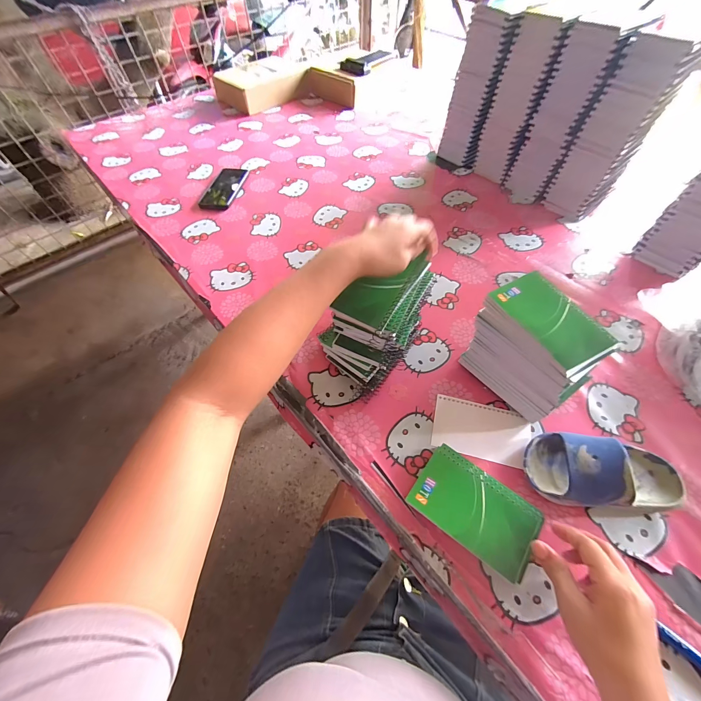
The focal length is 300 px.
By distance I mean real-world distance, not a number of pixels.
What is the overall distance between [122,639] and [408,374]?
0.401m

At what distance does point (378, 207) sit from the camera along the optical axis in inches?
28.76

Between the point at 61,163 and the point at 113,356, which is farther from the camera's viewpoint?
the point at 61,163

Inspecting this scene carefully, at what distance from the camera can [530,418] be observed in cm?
42.1

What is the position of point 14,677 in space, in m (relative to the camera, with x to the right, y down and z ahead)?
(-0.131, 0.128, 0.119)

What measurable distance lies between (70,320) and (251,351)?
148.8 cm

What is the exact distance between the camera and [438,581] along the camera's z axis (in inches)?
13.11

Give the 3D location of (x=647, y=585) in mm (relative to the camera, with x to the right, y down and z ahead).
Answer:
(322, 255, 330)

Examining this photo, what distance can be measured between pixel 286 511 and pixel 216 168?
1157 millimetres

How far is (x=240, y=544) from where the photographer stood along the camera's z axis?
110.7 centimetres

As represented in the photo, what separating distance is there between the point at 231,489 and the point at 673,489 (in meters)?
1.231

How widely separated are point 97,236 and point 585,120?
1.601 m

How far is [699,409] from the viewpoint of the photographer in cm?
43.5

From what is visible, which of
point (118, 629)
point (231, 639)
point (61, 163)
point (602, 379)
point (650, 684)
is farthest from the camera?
point (61, 163)

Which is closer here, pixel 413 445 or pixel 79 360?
pixel 413 445

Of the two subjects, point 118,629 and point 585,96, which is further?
point 585,96

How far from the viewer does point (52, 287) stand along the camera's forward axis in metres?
1.168

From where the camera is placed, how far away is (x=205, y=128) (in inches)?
38.39

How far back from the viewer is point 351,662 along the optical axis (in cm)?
28.7

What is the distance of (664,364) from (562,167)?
1.495 feet

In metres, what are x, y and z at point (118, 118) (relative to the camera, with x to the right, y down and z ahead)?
(-0.793, -0.794, 1.042)

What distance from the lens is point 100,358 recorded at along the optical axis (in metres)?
1.485

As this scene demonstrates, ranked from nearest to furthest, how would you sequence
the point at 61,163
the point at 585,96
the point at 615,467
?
the point at 615,467
the point at 585,96
the point at 61,163
